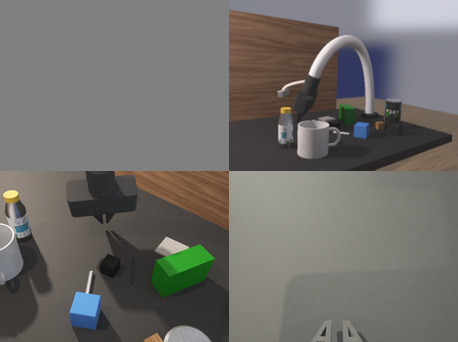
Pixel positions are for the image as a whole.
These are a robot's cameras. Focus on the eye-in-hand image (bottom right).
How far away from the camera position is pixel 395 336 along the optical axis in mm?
137

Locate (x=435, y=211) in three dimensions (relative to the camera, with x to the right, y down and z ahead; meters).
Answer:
(0.073, -0.036, 0.134)

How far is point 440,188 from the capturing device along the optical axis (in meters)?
0.133

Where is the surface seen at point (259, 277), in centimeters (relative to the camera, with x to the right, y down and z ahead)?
(-6.3, 1.6, 11.9)

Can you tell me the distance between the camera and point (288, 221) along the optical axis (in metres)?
0.119

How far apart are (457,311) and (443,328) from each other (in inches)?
0.72

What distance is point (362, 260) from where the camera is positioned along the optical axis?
0.422 ft

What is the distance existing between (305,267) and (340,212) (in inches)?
1.98

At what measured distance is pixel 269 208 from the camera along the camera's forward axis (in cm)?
11.6

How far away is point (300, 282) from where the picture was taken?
0.123m

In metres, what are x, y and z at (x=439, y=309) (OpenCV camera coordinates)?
(0.078, 0.043, 0.141)

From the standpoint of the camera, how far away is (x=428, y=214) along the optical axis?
0.133 metres

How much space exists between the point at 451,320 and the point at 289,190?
0.546ft

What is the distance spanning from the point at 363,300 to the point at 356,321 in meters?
0.018

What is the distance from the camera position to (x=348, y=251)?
0.127 m

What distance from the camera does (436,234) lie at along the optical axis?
0.444ft
